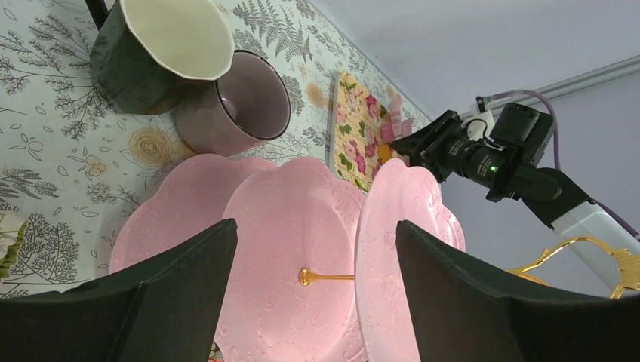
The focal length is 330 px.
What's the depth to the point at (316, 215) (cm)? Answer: 28.9
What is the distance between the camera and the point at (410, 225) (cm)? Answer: 13.4
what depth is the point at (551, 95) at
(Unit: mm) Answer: 797
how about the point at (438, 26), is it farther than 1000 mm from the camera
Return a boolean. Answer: false
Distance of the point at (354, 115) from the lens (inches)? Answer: 23.5
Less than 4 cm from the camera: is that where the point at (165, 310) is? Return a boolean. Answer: false
